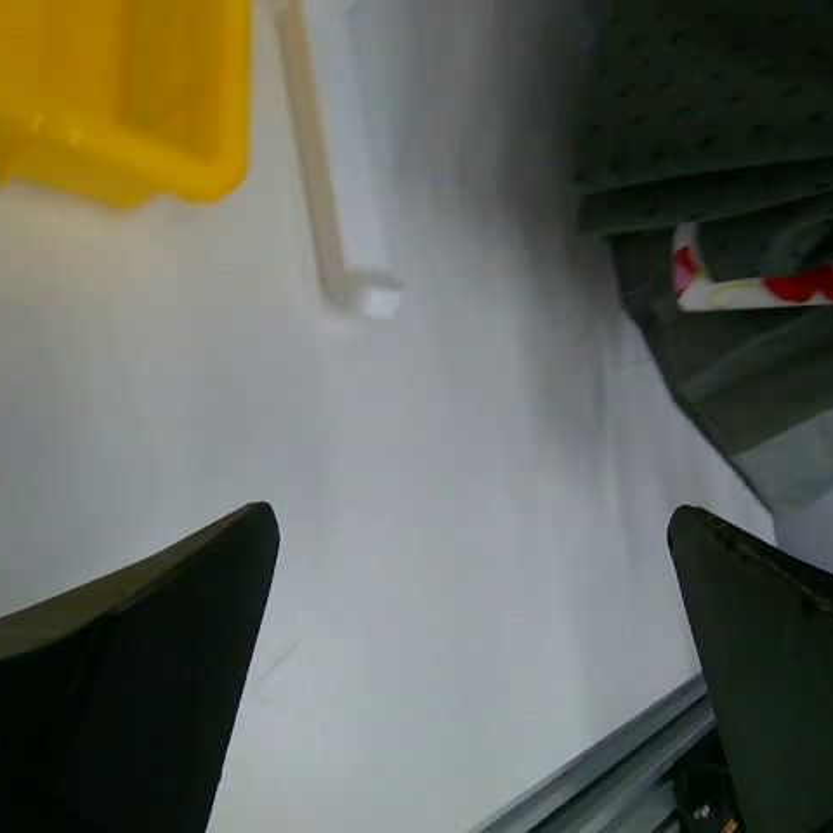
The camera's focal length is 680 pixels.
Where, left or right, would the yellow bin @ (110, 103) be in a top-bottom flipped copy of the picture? left
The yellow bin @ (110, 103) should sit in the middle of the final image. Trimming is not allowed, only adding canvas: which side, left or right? left
